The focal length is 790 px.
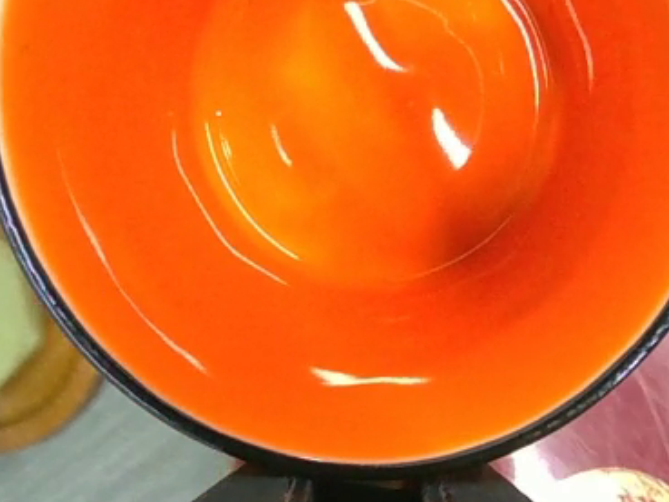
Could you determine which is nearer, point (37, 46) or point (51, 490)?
point (37, 46)

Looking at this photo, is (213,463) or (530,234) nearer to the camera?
(530,234)

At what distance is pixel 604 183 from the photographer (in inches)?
4.28

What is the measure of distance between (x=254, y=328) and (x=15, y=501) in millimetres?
263

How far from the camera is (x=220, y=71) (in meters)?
0.13

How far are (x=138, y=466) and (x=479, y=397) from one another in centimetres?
25.2

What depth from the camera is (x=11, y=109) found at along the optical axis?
0.10 metres

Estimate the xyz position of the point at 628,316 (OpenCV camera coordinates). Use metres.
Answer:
(0.036, 0.008, 0.093)

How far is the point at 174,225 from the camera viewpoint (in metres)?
0.12

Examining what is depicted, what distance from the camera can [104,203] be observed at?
108mm

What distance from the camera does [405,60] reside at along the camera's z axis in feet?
0.42

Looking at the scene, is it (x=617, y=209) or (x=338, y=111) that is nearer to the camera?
(x=617, y=209)

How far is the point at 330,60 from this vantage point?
0.13 meters

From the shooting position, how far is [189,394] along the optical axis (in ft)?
0.32

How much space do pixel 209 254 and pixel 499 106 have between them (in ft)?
0.17

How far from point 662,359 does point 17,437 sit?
0.26m

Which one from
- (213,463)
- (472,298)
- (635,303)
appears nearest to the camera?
(635,303)

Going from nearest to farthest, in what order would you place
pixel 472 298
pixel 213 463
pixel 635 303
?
1. pixel 635 303
2. pixel 472 298
3. pixel 213 463

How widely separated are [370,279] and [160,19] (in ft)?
0.16

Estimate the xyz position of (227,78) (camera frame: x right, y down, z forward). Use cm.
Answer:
(-1.7, -2.7, 12.7)

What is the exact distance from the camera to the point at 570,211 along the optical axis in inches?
4.48

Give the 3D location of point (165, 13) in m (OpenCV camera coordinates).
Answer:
(-0.024, -0.034, 0.118)
